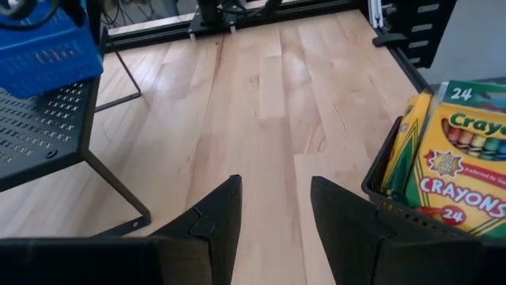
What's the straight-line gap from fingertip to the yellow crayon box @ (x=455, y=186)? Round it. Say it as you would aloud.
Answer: seventeen centimetres
